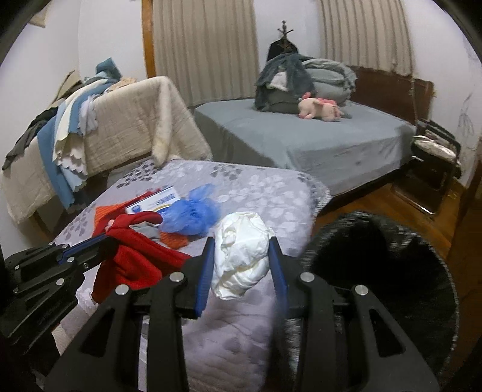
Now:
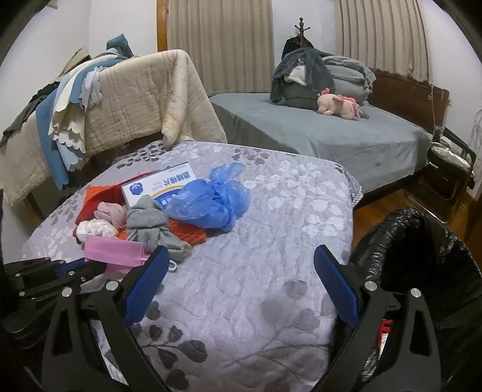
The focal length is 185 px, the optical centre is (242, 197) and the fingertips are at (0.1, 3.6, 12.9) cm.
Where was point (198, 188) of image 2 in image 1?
[180, 208]
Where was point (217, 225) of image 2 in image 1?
[195, 233]
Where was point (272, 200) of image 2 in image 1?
[239, 210]
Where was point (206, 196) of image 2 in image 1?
[186, 213]
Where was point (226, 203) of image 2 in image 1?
[201, 217]
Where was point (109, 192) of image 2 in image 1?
[116, 212]
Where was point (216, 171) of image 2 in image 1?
[194, 192]
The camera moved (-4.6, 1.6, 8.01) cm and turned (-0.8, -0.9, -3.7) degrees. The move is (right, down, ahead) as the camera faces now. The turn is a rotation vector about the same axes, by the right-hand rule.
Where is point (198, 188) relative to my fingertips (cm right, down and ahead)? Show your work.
Match in image 1: (180, 208)
Lens distortion: too large to triangulate
Depth ≈ 21.4 cm
Right of the camera = (x − centre x) × depth ÷ focal length = (198 − 242) × 21.4 ÷ 185 = -5.1 cm
Down from the camera = (y − centre y) × depth ÷ focal length = (188 − 197) × 21.4 ÷ 185 = -1.0 cm
From the fingertips = (right, down, depth) − fingertips = (-5.1, -1.0, 21.4) − (0.1, 3.6, 12.9) = (-5.2, -4.6, 8.5) cm
Is that point where the fingertips would close? no
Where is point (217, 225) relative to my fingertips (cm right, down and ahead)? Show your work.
Match in image 1: (195, 233)
Lens distortion: too large to triangulate
Depth ≈ 21.2 cm
Right of the camera = (x − centre x) × depth ÷ focal length = (217 − 242) × 21.2 ÷ 185 = -2.9 cm
Down from the camera = (y − centre y) × depth ÷ focal length = (225 − 197) × 21.2 ÷ 185 = 3.2 cm
From the fingertips = (right, down, depth) − fingertips = (-2.9, 3.2, 21.2) − (0.1, 3.6, 12.9) = (-3.0, -0.4, 8.3) cm
Is that point where the fingertips would close? no
